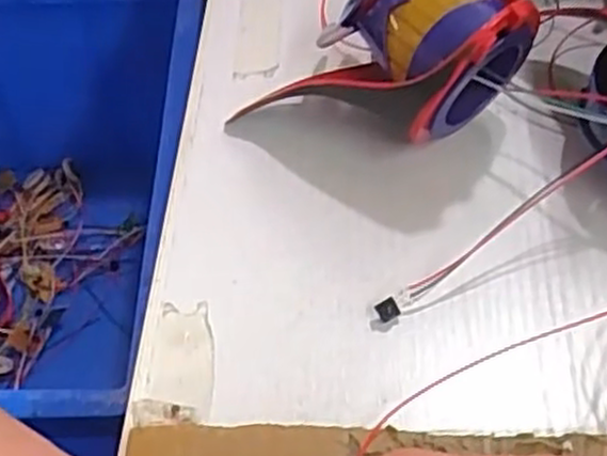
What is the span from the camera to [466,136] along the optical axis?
32.2cm

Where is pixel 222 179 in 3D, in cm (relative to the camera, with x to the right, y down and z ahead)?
(-3.1, -1.8, 32.0)

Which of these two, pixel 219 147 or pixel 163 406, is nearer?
pixel 163 406

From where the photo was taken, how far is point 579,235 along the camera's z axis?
0.951ft

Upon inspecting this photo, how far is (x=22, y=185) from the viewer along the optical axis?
80.9cm

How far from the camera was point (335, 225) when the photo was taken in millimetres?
299

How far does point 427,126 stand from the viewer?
29.7cm

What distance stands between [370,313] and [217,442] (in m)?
0.07

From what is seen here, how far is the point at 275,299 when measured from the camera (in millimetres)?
280

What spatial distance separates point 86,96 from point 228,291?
1.728 feet

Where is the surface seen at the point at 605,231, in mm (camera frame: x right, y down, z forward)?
(109, 1, 294)

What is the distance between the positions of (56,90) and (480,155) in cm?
53.9

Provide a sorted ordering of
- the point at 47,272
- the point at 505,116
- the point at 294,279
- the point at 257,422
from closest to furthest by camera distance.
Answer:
the point at 257,422 < the point at 294,279 < the point at 505,116 < the point at 47,272

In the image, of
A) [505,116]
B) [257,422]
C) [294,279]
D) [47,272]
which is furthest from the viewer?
[47,272]

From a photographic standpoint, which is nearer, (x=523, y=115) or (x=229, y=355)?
(x=229, y=355)

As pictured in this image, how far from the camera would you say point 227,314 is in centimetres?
27.7

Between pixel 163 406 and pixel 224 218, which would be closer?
pixel 163 406

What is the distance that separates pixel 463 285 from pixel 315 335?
55 mm

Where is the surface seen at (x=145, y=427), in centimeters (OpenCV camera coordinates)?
(-4.8, 6.1, 24.6)

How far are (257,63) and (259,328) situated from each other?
13.3 centimetres

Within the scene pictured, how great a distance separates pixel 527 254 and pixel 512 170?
0.142 ft

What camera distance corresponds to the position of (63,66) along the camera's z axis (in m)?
0.74

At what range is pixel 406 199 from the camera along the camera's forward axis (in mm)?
305
